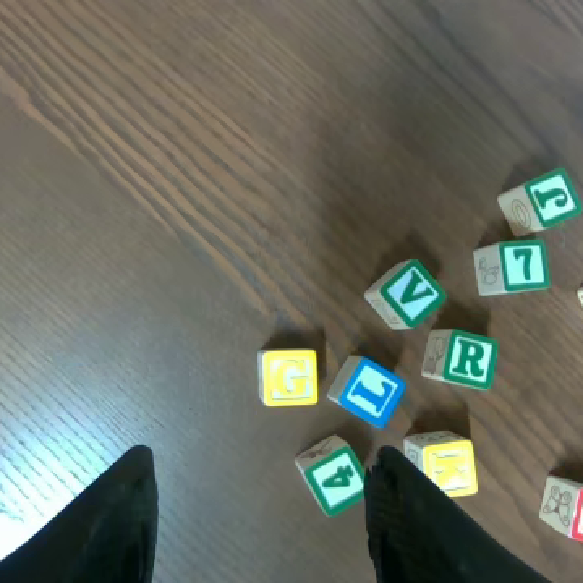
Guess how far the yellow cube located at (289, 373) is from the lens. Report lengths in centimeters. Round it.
I'd say 29 centimeters.

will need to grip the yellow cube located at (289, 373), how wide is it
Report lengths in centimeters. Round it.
I'd say 3 centimeters.

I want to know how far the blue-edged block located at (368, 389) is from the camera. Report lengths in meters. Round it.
Approximately 0.29 meters.

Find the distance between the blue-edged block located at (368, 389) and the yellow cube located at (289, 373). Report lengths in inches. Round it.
2 inches

